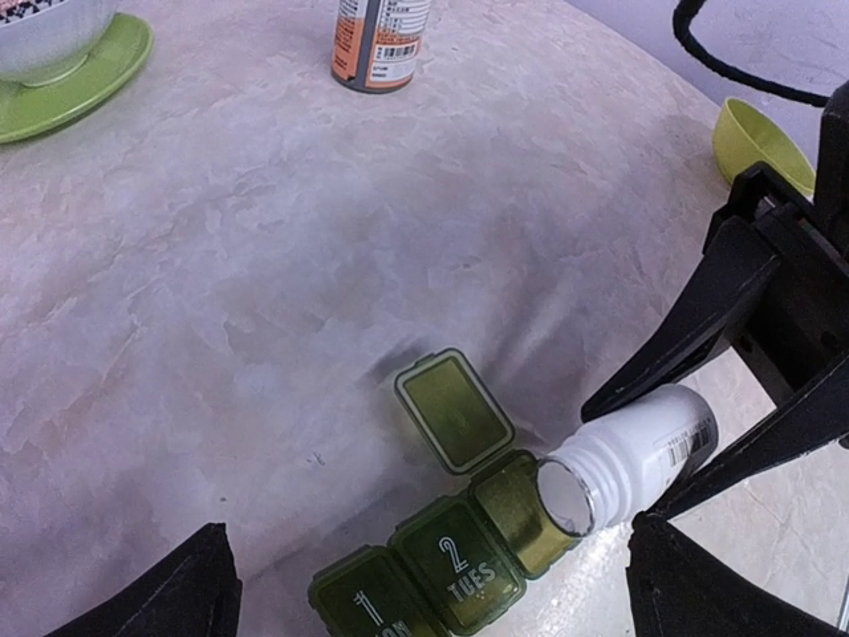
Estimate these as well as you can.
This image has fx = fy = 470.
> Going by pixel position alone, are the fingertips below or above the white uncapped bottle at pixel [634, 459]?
Below.
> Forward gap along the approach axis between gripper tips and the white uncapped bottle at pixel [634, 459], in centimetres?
Roughly 2.2cm.
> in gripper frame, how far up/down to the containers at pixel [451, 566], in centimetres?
Down by 3.4cm.
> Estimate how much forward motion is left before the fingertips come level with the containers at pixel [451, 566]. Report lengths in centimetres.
Roughly 1.9cm.
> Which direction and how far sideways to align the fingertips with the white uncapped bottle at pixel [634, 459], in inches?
Right by 2.1in.
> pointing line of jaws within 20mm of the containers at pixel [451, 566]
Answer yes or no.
No.
